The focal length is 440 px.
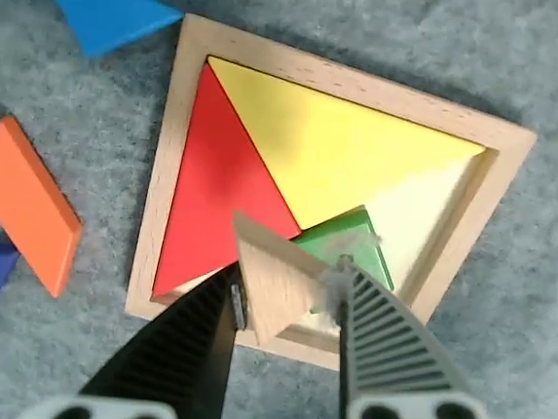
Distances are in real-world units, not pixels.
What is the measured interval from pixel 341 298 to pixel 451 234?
0.252ft

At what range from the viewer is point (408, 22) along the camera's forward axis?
146 millimetres

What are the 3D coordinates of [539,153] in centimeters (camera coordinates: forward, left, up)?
(16.3, -9.4, 2.0)

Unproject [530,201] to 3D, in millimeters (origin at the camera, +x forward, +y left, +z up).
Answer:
(171, -96, 3)

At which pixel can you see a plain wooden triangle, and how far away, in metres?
(275,271), 0.117 metres

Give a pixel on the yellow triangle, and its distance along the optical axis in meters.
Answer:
(337, 149), 0.155 meters

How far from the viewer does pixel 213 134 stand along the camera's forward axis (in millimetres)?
154

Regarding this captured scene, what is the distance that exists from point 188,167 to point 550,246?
0.477ft

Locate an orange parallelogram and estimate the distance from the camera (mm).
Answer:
(31, 204), 168 mm

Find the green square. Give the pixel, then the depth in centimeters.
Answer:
(361,236), 16.8 centimeters

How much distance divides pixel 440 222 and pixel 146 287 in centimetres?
12.2

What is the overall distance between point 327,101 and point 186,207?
0.212 feet

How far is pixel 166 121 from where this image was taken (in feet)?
0.504

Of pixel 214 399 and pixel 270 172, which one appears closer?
pixel 214 399

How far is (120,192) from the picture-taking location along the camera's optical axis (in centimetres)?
17.5

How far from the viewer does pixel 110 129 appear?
0.164 metres

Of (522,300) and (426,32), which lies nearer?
(426,32)

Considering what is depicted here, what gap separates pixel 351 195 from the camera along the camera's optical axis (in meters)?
0.161

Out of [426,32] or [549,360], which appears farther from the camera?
[549,360]

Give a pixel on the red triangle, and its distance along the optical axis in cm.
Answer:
[215,194], 16.3 cm

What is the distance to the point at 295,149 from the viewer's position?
0.509 ft

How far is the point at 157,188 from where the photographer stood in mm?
164
